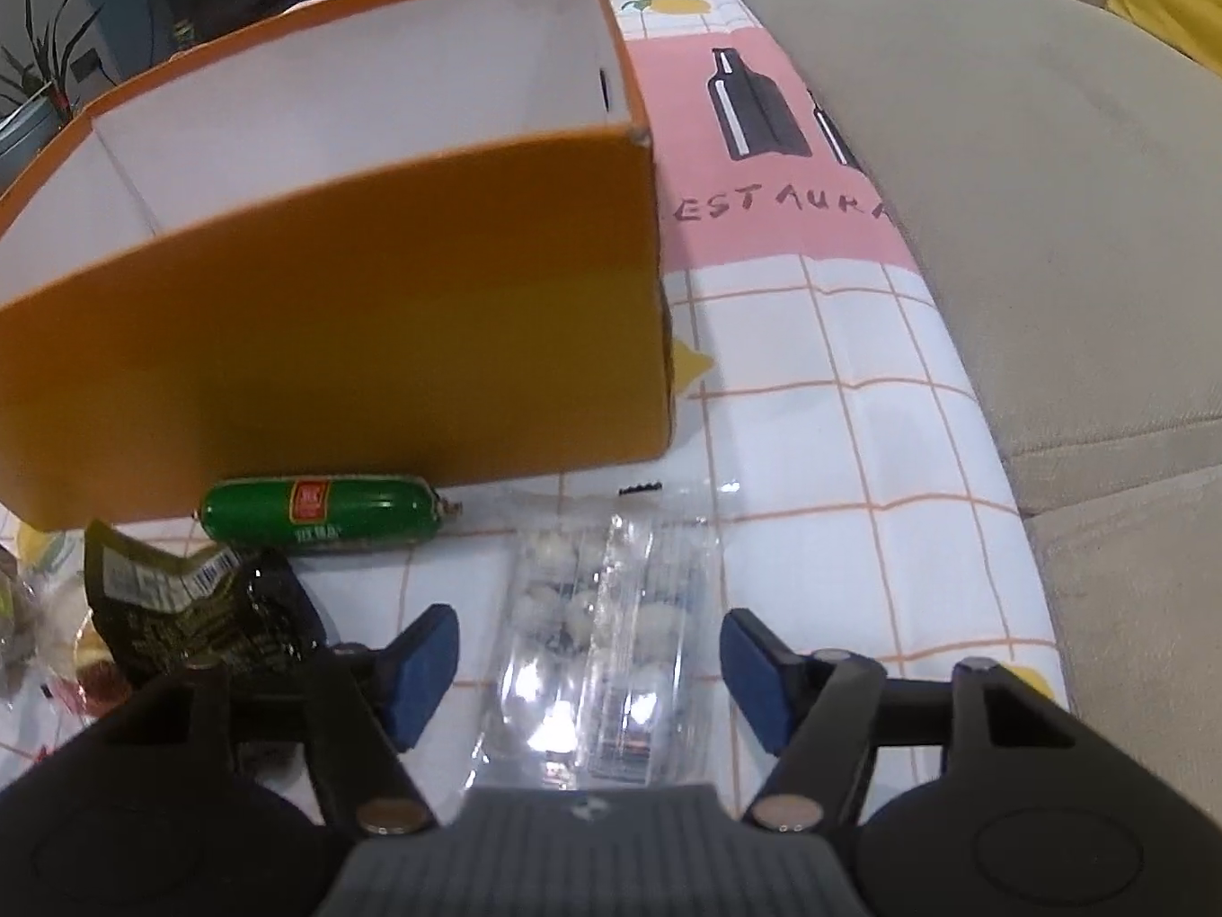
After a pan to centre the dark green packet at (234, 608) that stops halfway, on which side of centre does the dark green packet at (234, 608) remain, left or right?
left
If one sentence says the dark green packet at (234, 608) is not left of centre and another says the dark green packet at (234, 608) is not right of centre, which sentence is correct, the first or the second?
the second
